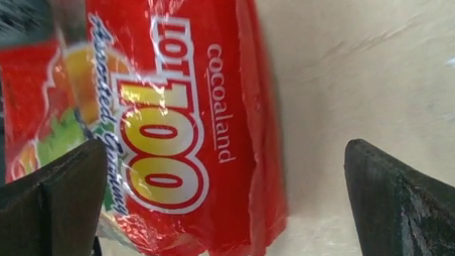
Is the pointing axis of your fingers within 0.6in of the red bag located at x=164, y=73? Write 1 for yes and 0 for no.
0

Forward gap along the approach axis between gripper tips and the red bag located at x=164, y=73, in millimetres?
22

